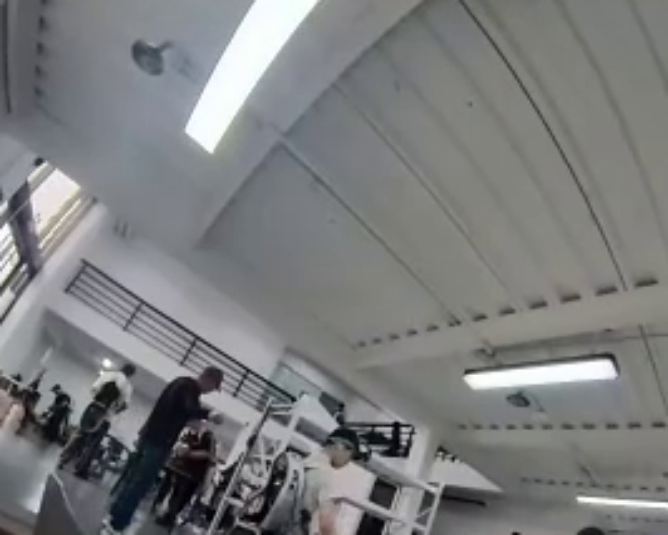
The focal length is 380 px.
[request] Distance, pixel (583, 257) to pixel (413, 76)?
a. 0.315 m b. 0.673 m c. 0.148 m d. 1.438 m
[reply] d
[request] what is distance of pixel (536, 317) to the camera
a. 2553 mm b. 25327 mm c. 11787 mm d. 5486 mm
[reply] a
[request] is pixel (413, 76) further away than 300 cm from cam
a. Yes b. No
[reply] b
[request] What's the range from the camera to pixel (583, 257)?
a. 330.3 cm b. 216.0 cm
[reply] b
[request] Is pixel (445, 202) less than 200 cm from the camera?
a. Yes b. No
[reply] b
